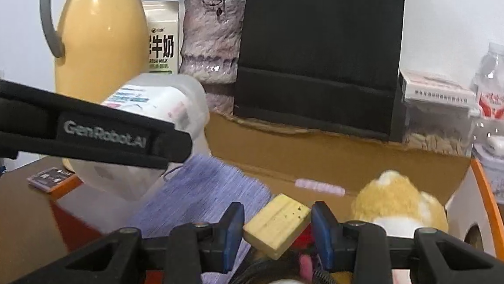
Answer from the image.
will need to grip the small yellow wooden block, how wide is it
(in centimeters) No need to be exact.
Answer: 2 cm
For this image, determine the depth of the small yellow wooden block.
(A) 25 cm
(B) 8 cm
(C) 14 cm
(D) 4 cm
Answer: (C)
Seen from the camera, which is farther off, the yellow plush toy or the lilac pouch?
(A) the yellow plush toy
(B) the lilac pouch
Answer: (B)
